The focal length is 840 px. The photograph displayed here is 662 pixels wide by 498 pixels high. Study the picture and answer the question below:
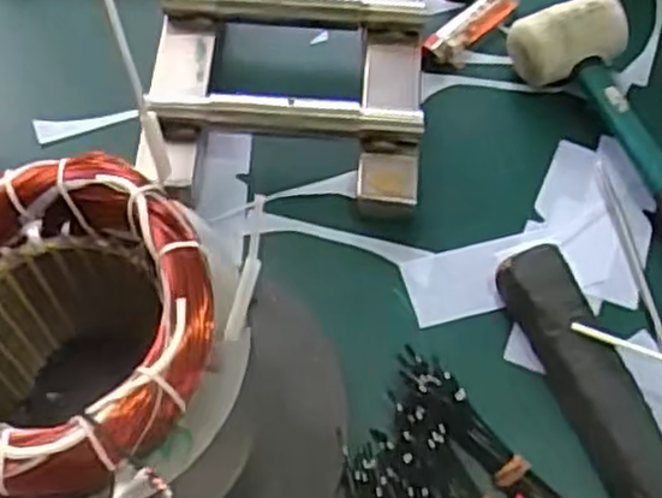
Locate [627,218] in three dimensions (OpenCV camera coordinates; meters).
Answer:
(0.190, -0.020, 0.543)

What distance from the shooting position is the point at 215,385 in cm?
34.2

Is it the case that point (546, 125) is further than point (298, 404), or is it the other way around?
point (546, 125)

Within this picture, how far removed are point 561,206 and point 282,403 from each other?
0.224 metres

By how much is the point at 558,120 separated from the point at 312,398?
0.853ft

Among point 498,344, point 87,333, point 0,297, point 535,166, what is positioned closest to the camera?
point 0,297

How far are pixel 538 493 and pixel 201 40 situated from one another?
0.357 m

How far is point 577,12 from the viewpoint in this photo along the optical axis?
1.853ft

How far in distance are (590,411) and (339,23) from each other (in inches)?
11.90

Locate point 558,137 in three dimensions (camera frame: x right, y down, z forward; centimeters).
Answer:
(15.3, -7.5, 57.0)

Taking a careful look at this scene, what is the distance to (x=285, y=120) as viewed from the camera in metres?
0.528

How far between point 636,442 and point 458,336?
0.371 feet

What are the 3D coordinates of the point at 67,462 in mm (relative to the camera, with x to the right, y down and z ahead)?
(-93, 75, 296)

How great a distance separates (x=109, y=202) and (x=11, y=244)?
0.057 meters

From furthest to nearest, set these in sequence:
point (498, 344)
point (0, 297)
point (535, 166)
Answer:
point (535, 166) > point (498, 344) > point (0, 297)

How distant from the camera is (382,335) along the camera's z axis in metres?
0.496

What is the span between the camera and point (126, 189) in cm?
33.7

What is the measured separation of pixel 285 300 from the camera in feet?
1.638

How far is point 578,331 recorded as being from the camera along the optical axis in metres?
0.473

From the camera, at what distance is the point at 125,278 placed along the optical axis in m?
0.444

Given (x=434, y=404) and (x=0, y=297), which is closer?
(x=0, y=297)

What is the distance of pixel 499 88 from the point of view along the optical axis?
0.591 metres
